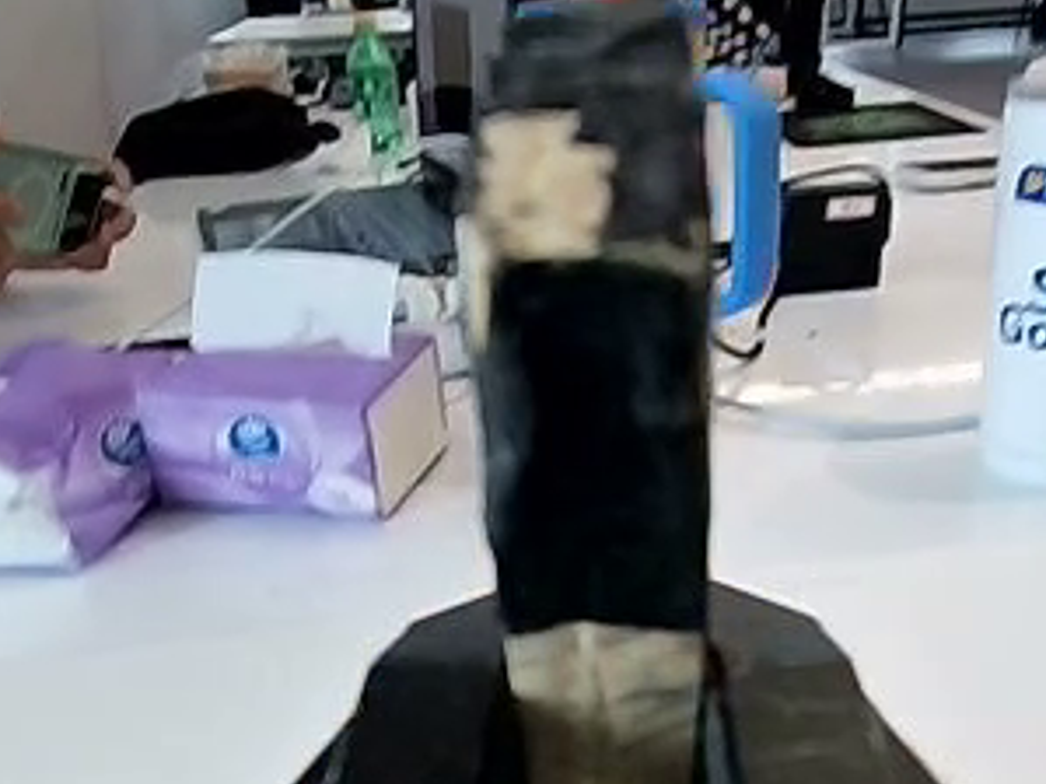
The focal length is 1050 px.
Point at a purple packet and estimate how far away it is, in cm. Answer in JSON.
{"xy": [15, 474], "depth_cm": 46.4}
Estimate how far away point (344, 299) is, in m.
0.51
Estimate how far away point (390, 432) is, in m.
0.51
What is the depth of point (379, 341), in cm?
51.1
